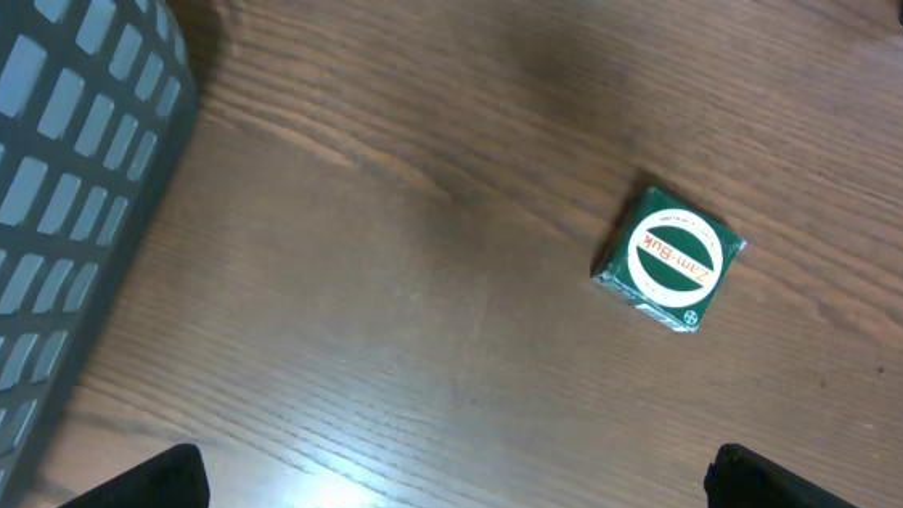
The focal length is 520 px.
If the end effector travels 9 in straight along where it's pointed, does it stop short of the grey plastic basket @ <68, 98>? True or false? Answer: false
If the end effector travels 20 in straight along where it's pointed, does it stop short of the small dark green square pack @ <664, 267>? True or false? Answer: false
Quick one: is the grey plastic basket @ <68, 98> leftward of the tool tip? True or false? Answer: true
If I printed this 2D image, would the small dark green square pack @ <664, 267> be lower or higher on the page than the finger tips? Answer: higher
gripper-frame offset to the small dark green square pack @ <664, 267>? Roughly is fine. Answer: right: 12 cm, down: 5 cm and forward: 20 cm
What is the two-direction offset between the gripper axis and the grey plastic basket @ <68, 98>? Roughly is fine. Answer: left: 15 cm and up: 5 cm
